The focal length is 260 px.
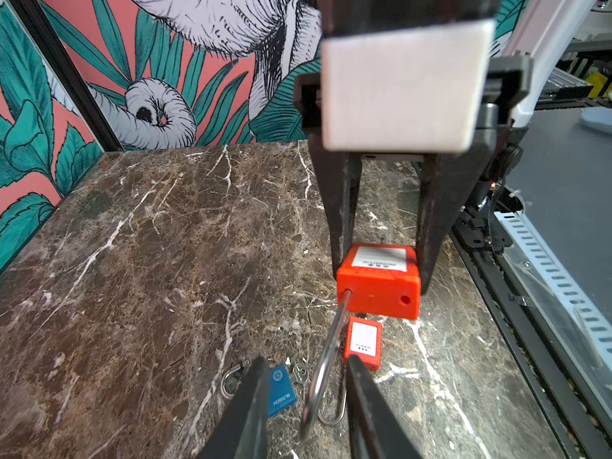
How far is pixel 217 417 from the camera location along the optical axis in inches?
10.72

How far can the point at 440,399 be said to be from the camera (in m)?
0.27

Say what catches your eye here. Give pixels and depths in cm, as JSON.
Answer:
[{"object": "spare red padlock", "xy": [363, 341], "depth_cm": 29.3}]

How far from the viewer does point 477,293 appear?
34.7 centimetres

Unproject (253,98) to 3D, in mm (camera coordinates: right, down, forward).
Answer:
(-128, -297, 614)

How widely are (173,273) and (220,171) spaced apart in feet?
0.79

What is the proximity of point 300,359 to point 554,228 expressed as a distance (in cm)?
43.3

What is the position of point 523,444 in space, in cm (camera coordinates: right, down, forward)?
(20.5, 18.9, 24.9)

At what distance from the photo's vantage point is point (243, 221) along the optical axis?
450 mm

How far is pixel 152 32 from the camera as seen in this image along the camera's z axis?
0.52 meters

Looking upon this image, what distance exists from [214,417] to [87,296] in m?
0.26

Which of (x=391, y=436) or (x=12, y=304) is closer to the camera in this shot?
(x=391, y=436)

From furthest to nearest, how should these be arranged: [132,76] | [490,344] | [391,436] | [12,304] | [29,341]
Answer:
[132,76]
[12,304]
[29,341]
[490,344]
[391,436]

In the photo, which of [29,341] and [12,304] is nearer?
[29,341]

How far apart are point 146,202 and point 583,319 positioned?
0.68 meters

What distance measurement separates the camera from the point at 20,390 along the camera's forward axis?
0.970 ft

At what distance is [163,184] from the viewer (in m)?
0.53

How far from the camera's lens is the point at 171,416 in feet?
0.90
